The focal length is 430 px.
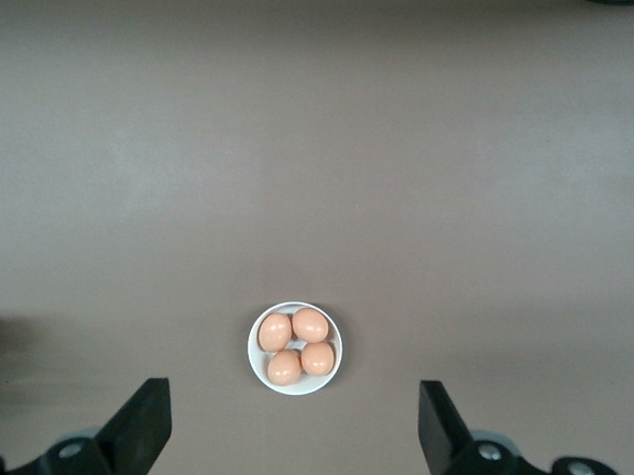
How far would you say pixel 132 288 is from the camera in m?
0.589

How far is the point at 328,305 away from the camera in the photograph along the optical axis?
57.5 cm

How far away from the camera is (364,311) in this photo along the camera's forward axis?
57.3cm

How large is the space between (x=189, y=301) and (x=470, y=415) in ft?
1.349

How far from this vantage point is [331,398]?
58.0 cm

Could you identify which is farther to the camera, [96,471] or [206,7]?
[206,7]

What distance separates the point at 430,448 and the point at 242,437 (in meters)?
0.525

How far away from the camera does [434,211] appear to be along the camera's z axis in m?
0.562

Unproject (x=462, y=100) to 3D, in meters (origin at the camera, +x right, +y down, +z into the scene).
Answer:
(0.192, -0.181, 0.553)

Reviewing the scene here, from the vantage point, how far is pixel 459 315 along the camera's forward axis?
1.857ft

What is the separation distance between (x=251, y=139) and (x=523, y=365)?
0.475m

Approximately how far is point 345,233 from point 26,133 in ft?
1.500

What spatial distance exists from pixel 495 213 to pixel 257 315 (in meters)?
0.347

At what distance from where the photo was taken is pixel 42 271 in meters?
0.595

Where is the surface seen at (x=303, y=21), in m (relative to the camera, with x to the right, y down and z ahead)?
(-0.018, -0.287, 0.560)

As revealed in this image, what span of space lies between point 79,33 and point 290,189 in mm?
356

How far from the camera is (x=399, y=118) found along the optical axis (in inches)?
22.01

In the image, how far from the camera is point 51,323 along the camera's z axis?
23.56 inches

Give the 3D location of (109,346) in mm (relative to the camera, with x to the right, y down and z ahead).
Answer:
(-288, 152, 595)

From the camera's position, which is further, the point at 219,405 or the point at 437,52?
the point at 219,405
